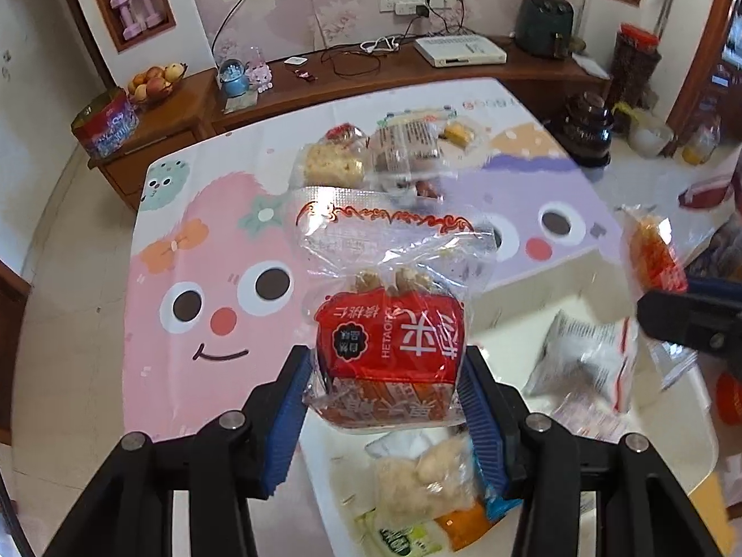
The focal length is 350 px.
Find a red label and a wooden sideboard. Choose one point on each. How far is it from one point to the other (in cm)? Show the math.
Red label: at (374, 337), depth ≈ 9.2 cm
Wooden sideboard: at (192, 117), depth ≈ 93.3 cm
Gap across the image ≈ 78.8 cm
Depth gap = 93.3 − 9.2 = 84.1 cm
Straight-line distance = √(gap across the image² + depth gap²) = √(78.8² + 84.1²) = 115.2 cm
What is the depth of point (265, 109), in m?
1.11
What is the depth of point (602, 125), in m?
1.13
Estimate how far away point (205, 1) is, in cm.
96.2
